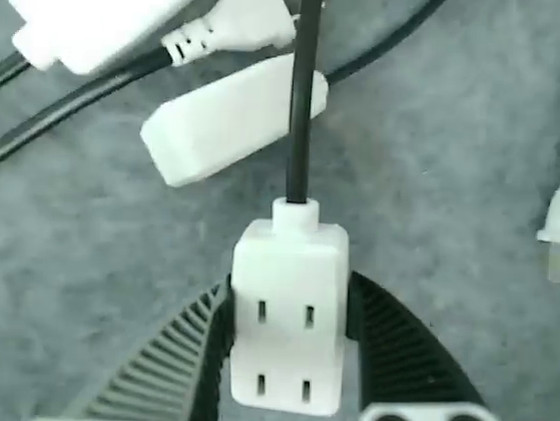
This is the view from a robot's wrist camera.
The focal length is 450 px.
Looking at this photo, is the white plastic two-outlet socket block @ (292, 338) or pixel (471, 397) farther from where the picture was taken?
white plastic two-outlet socket block @ (292, 338)
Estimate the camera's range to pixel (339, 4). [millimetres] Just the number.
159
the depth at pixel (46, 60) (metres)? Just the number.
0.124
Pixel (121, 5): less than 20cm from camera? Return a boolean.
True
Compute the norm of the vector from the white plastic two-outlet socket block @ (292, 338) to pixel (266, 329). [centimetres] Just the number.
0.7
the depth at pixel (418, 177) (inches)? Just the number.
7.0
